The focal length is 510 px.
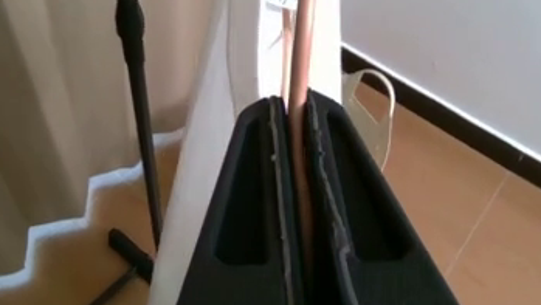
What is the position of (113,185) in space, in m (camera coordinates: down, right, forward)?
(0.088, -0.427, 1.353)

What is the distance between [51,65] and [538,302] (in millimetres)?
1226

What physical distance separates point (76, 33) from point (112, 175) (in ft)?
1.671

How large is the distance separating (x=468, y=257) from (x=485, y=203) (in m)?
0.190

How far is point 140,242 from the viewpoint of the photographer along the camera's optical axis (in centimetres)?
126.1

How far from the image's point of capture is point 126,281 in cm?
118.3

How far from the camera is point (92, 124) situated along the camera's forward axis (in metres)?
1.105

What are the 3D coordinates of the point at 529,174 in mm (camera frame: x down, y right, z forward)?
(61, 735, 1448)

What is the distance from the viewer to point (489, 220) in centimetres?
138.7

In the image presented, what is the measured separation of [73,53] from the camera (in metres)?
0.925

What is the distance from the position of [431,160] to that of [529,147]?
0.856 ft

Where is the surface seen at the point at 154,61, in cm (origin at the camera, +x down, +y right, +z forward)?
(-21.3, -27.1, 114.9)

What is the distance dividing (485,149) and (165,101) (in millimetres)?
945

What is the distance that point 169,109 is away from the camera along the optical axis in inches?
52.77

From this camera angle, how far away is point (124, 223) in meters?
1.287

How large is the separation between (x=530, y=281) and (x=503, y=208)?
0.215m

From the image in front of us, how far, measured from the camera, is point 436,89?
153.0 cm

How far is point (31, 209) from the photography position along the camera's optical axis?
1151 mm
